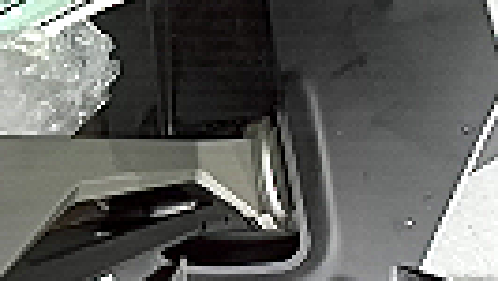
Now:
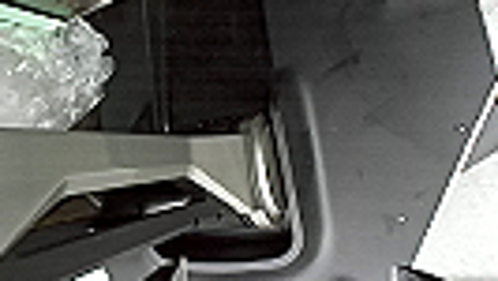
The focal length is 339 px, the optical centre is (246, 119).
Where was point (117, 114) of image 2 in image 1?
[123, 117]
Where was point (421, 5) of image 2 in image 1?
[428, 8]
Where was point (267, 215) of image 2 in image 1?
[275, 219]
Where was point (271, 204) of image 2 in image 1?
[278, 208]
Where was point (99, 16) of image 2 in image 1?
[104, 17]
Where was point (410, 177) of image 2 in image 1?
[417, 181]
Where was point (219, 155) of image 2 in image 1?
[226, 159]
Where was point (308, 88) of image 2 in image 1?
[315, 91]
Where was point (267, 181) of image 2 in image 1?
[275, 186]
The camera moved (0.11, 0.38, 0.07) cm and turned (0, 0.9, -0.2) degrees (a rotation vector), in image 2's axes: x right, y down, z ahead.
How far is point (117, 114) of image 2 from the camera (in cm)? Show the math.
Match in image 1: (123, 117)
Lens distortion: small
Without the rotation = (123, 117) rotated by (0, -0.9, 0.2) degrees = (117, 117)
Parallax in y = 117 - 114 = 3 px, too small to triangulate
Depth by eye ≈ 49.6 cm
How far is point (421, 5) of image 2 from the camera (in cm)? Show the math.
Match in image 1: (428, 8)
Lens distortion: small
Without the rotation = (428, 8) rotated by (0, -0.9, 0.2) degrees = (422, 10)
Parallax in y = 10 - 5 = 5 px, too small to triangulate
Depth by eye ≈ 36.7 cm
